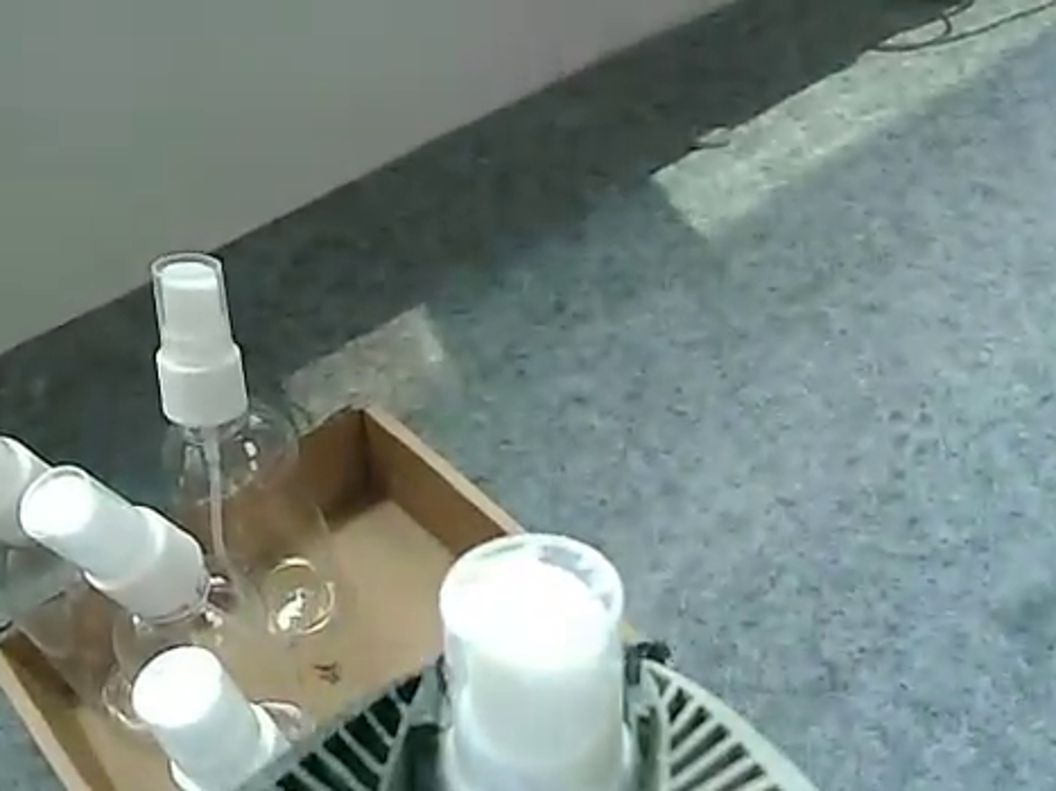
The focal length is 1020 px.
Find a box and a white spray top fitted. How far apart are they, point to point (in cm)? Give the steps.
Box: at (405, 514), depth ≈ 38.5 cm
White spray top fitted: at (200, 360), depth ≈ 26.7 cm
Offset across the image ≈ 5.7 cm
Depth offset = 38.5 − 26.7 = 11.8 cm
Distance = √(offset across the image² + depth offset²) = √(5.7² + 11.8²) = 13.1 cm
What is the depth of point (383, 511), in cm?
38.7
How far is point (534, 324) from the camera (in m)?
0.45
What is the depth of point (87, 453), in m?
0.42
